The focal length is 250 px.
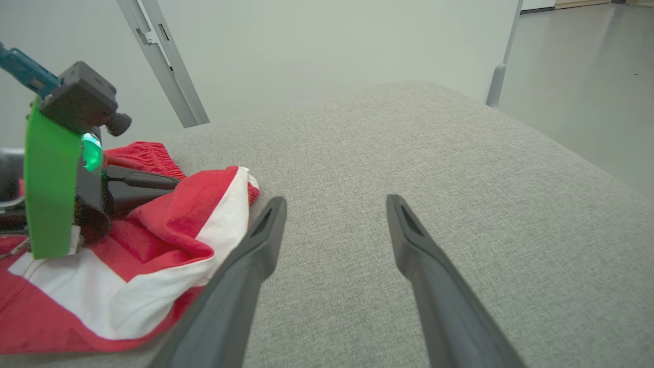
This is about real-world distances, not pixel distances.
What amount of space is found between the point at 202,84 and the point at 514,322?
741mm

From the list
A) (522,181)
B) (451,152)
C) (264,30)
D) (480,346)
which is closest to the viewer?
(480,346)

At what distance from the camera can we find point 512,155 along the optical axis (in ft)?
0.855

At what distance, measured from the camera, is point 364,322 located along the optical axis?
159 mm

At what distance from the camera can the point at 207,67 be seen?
62.5 centimetres

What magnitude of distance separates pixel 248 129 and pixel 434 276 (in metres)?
0.346

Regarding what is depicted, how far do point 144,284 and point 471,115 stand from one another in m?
0.385

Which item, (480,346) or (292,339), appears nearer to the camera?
(480,346)

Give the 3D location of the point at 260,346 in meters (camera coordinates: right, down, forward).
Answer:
(-0.041, 0.101, 0.155)

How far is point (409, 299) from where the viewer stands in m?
0.165

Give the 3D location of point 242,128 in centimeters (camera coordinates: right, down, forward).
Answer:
(-12.4, -8.2, 37.3)

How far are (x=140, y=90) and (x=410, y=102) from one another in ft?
2.140

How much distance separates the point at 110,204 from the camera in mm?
196

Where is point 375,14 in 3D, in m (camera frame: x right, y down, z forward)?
(0.126, -0.434, 0.640)

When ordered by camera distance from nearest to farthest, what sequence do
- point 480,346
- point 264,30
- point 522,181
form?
point 480,346
point 522,181
point 264,30

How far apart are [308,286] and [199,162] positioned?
0.214 m

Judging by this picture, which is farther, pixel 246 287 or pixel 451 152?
pixel 451 152

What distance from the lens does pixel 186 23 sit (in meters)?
0.561

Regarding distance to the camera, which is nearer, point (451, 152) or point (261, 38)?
point (451, 152)

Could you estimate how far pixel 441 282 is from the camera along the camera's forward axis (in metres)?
0.068

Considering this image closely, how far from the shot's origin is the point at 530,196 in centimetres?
21.7

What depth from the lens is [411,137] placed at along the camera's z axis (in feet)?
0.981

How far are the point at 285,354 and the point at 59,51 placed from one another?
2.631 ft
